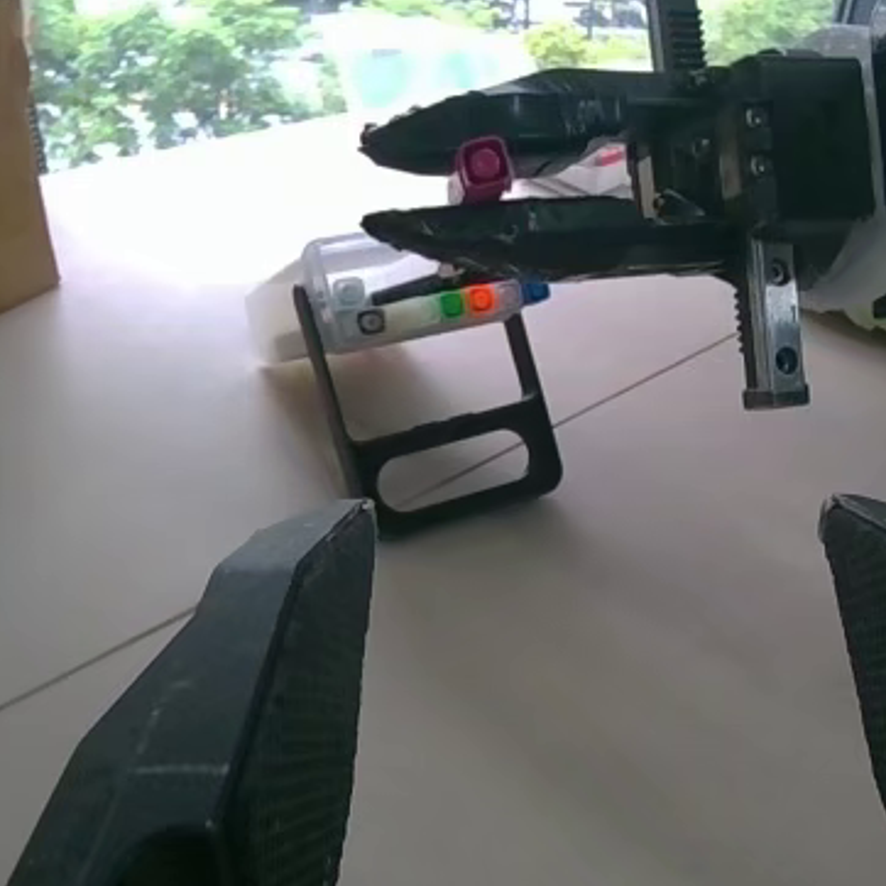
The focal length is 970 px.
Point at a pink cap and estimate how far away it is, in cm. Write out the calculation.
Position in the image: (476, 160)
Edges: (477, 138), (487, 200)
Size in the image = √((487 - 477)² + (200 - 138)²) = 63 px
Actual size ≈ 1.4 cm
Depth = focal length × actual size / size in the image = 970 × 1.4 / 63 = 21.6 cm
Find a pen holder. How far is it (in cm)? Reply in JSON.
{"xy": [434, 373], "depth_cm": 41.1}
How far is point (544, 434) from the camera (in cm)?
34.1
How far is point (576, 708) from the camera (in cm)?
26.8
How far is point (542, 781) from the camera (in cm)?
24.6
